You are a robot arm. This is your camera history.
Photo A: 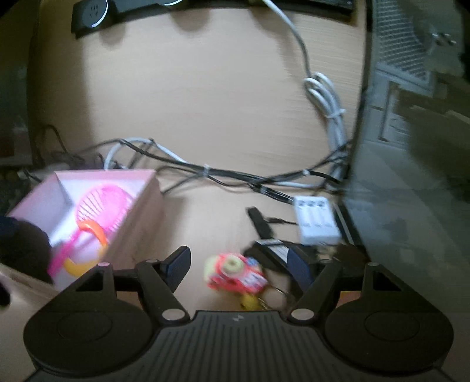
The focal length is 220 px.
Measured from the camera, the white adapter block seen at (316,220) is 267 millimetres away.
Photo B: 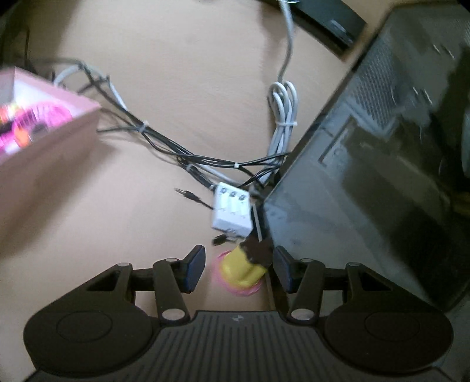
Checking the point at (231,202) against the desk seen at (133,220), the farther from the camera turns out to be the point at (231,202).
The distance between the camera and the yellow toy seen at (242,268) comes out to 196 millimetres.
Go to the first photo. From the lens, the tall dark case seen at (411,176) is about 154 millimetres away.
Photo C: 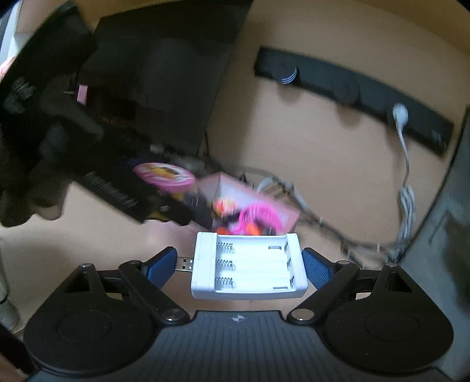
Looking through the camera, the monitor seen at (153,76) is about 476 millimetres away.
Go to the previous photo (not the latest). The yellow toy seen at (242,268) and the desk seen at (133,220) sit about 118 millimetres from each other.
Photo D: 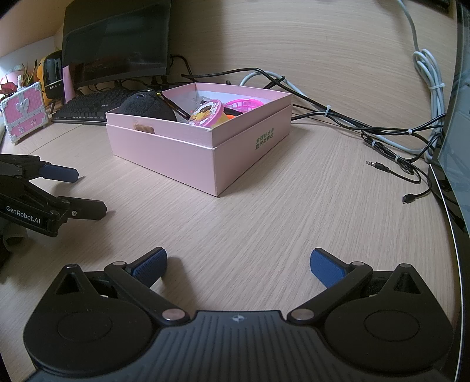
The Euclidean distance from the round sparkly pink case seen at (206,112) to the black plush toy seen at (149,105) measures 74 millimetres.
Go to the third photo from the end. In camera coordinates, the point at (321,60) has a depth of 282 millimetres.
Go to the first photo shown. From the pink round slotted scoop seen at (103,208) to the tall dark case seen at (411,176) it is 355 millimetres.
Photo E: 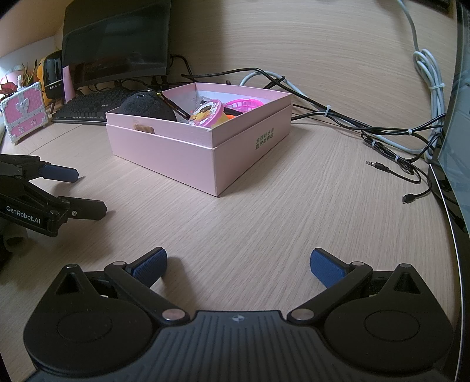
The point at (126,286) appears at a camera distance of 67 millimetres.
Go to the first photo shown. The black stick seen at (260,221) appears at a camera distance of 275 millimetres.
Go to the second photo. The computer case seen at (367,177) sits 225 millimetres from the camera.
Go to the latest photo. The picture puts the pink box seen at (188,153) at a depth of 198 millimetres.
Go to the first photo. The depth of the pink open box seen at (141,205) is 218 millimetres.
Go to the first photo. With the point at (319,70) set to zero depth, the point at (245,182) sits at 83 millimetres.
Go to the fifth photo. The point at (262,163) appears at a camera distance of 262 millimetres.
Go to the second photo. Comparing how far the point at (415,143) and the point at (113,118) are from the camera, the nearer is the point at (415,143).
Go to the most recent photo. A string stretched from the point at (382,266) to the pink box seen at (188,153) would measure 197 millimetres.
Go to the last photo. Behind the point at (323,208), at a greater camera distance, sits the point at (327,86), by 148 millimetres.
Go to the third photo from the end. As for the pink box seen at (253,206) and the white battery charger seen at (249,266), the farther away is the pink box.
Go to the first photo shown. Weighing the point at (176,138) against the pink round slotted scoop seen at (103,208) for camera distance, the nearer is the pink round slotted scoop seen at (103,208).
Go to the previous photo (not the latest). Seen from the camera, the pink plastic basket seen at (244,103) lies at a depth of 332 millimetres.
